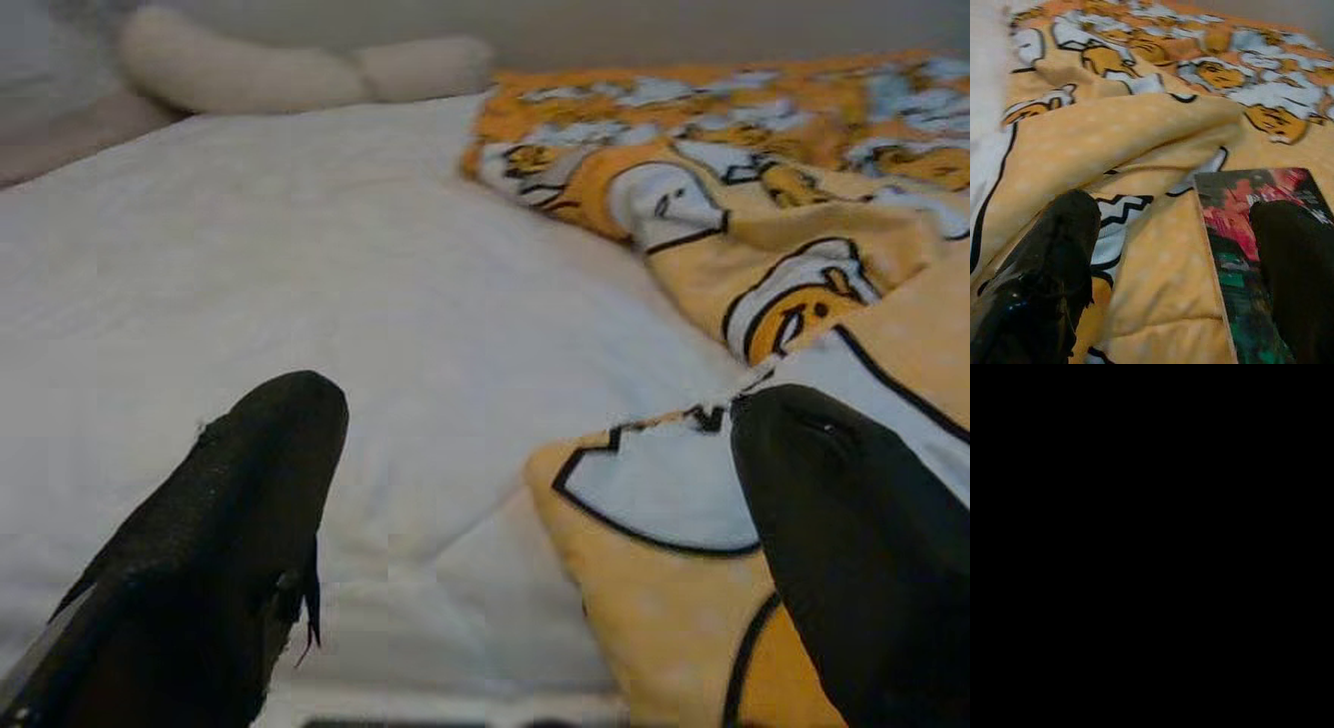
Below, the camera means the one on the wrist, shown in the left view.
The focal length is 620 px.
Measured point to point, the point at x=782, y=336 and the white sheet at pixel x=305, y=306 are 14.8 in apart.
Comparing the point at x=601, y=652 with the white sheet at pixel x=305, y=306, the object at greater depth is the white sheet at pixel x=305, y=306.
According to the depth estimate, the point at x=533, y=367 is 16.9 in from the camera.
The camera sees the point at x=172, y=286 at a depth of 23.4 in.
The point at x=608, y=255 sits 22.1 in from the camera.
